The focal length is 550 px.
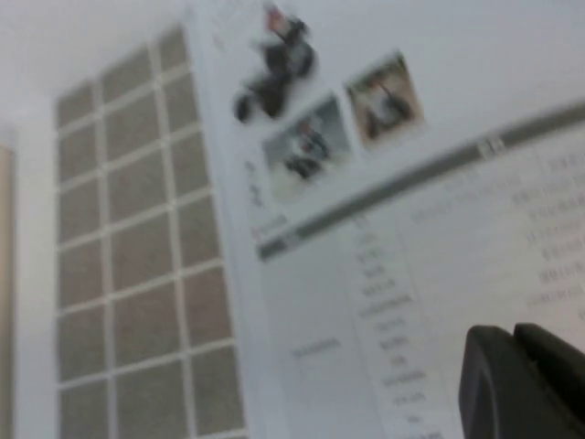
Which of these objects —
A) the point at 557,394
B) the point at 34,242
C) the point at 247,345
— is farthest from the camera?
the point at 34,242

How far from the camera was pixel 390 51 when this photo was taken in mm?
268

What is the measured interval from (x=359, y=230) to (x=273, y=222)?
0.051m

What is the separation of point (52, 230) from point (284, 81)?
190 millimetres

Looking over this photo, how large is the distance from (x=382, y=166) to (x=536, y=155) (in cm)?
6.6

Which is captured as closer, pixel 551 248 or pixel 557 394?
pixel 557 394

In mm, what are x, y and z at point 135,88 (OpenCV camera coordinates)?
(-102, -92, 370)

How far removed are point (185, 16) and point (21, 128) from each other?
14.7 centimetres

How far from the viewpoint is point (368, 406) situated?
231 mm

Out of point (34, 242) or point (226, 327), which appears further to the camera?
point (34, 242)

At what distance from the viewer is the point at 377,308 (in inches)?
9.42

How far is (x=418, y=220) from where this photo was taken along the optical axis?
0.782 feet

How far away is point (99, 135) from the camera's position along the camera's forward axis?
15.00 inches

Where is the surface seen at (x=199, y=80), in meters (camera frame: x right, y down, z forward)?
(-0.056, -0.092, 0.348)

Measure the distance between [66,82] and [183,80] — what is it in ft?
0.266

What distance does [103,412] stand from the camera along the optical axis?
0.997ft

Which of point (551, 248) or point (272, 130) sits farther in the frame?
point (272, 130)

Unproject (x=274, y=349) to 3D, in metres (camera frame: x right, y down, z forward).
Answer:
(-0.007, 0.060, 0.267)

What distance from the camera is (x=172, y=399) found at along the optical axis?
11.28 inches

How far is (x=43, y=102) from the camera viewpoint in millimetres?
380

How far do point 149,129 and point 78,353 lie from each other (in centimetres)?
14.5

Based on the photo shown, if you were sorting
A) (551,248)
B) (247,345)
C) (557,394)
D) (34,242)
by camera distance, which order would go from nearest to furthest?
(557,394) < (551,248) < (247,345) < (34,242)

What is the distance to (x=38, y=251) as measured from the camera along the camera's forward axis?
14.70 inches
